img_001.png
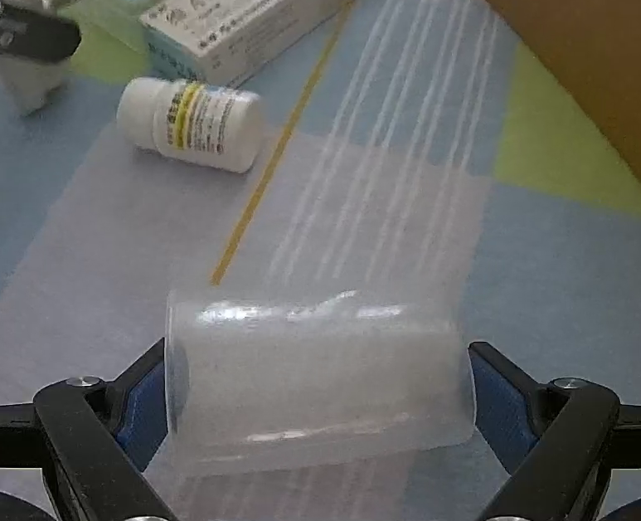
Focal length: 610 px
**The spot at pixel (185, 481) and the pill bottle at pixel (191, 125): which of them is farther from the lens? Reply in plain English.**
The pill bottle at pixel (191, 125) is further.

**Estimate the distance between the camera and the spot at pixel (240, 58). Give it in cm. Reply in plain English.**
The camera is 21.7 cm from the spot at pixel (240, 58).

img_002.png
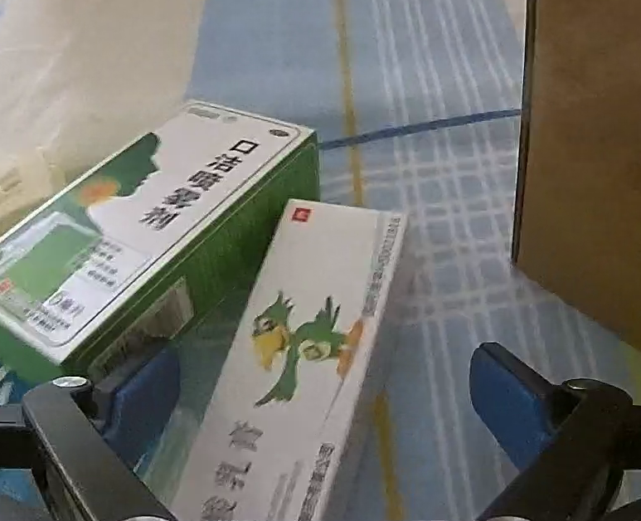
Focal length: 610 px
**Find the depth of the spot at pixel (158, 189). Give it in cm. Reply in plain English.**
It's about 18.0 cm away.

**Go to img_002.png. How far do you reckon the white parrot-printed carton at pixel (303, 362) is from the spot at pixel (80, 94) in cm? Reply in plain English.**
18.7 cm or so.

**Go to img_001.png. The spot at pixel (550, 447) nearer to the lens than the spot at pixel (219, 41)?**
Yes.

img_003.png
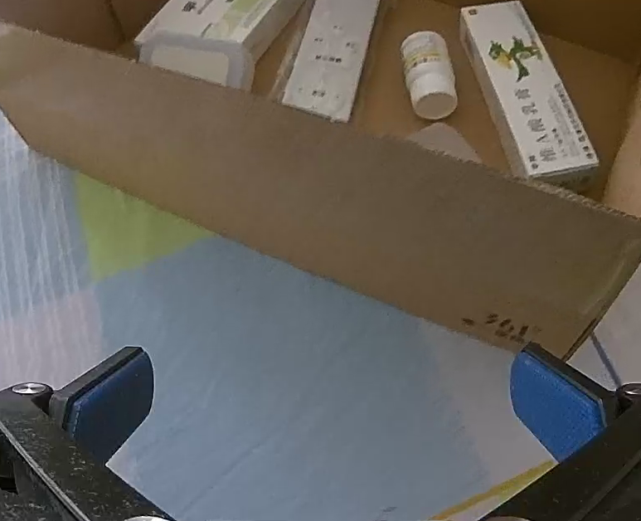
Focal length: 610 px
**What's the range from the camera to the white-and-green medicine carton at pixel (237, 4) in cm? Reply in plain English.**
Close to 36.1 cm.

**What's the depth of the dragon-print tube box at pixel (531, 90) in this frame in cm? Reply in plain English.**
I'd say 30.6 cm.

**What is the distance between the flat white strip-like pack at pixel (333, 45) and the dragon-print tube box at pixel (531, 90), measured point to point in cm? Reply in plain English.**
Best guess: 11.8 cm.

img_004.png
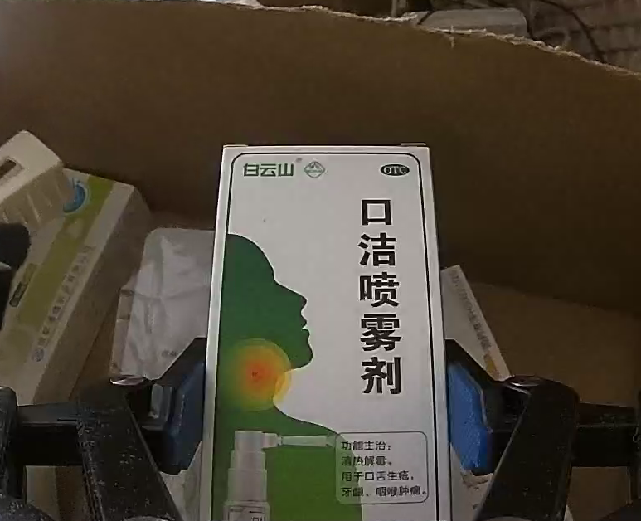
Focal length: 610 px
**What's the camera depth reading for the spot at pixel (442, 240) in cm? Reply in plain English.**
Around 22.6 cm.

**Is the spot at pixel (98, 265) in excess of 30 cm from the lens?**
No.

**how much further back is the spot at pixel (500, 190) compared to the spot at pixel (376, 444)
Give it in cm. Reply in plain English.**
6.9 cm, approximately.

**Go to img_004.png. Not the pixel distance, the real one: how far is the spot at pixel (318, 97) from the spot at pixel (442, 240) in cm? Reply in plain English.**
Roughly 7.9 cm.

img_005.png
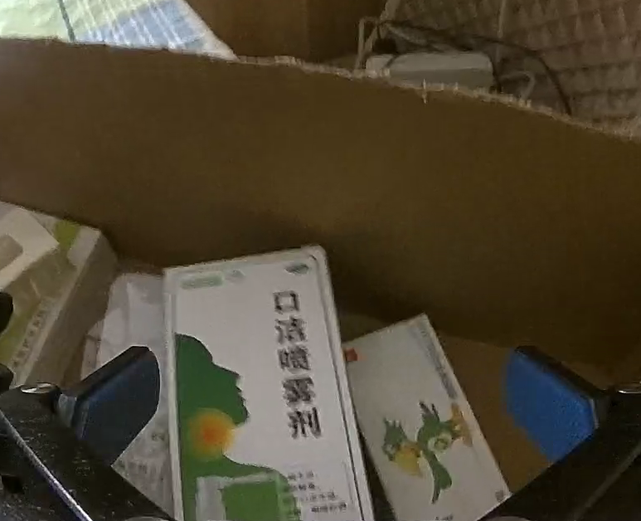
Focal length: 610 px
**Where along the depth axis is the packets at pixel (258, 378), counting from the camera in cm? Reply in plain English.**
It's about 18.5 cm away.

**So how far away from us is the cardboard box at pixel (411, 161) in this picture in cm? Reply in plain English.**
The camera is 16.8 cm from the cardboard box at pixel (411, 161).

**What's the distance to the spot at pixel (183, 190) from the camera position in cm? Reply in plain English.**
It's 21.2 cm away.

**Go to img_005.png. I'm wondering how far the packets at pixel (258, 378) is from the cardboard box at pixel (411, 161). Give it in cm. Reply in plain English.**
Somewhere around 7.8 cm.

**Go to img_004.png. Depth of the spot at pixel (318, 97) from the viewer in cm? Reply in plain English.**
Roughly 17.6 cm from the viewpoint.

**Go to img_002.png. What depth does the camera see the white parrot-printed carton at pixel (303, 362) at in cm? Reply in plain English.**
16.1 cm, roughly.

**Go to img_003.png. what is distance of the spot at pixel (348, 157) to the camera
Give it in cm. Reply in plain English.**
Approximately 19.5 cm.

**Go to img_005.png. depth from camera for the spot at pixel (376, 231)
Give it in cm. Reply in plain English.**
Looks like 20.1 cm.

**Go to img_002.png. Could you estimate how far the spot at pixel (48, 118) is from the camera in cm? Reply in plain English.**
It's roughly 26.8 cm from the lens.

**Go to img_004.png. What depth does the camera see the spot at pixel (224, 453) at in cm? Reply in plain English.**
Its depth is about 12.0 cm.

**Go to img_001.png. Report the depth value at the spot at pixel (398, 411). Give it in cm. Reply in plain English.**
I'd estimate 12.7 cm.

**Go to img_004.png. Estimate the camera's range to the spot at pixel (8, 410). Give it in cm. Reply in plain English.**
Around 8.2 cm.

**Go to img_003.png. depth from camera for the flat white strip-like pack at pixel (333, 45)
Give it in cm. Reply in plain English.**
Looks like 34.6 cm.

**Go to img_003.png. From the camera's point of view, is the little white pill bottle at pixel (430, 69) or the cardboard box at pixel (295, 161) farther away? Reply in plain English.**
The little white pill bottle is the more distant one.

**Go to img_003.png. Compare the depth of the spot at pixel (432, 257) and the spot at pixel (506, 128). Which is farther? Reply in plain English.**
The spot at pixel (506, 128) is the more distant one.

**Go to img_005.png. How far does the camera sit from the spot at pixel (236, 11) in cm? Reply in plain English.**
77.4 cm or so.

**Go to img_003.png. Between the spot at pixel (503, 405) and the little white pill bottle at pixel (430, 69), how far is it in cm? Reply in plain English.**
The distance is about 17.8 cm.

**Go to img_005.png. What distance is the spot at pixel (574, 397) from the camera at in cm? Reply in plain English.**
The spot at pixel (574, 397) sits about 10.3 cm away.

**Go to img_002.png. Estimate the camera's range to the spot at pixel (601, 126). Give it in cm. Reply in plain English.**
I'd say 11.4 cm.

